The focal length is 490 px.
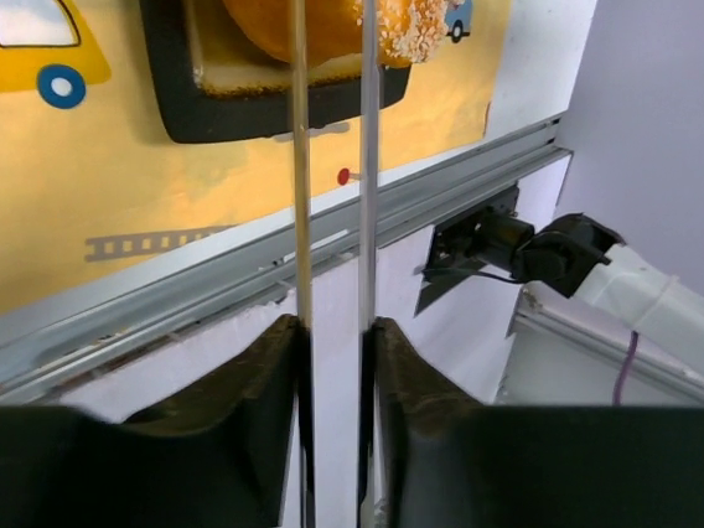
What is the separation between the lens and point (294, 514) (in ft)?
1.600

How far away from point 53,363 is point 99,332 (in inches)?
1.05

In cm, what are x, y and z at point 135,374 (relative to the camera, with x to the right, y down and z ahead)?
(-13.3, 6.8, 29.7)

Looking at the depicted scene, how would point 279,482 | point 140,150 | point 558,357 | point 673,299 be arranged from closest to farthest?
1. point 279,482
2. point 140,150
3. point 673,299
4. point 558,357

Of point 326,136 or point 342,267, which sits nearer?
point 326,136

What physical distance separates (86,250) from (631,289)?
18.53 inches

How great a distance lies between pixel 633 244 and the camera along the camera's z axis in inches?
30.16

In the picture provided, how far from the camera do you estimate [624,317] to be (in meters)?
0.487

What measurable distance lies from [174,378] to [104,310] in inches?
3.04

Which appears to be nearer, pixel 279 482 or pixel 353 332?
pixel 279 482

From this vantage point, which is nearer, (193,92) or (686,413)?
(686,413)

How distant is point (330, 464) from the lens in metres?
0.549

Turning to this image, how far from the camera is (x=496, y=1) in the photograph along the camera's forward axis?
442mm

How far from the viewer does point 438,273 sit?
56.5 cm

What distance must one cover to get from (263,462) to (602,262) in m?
0.476

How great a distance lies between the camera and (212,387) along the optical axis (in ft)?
0.293

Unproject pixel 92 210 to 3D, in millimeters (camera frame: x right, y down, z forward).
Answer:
(-128, -27, 240)

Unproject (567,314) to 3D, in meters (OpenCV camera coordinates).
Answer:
(0.404, 0.094, 0.905)

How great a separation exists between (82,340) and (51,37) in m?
0.150

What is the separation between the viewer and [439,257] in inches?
21.62

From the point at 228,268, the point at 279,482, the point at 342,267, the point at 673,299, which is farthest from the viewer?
the point at 673,299

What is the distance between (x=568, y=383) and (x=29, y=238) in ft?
3.200

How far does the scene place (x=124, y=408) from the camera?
0.300 metres
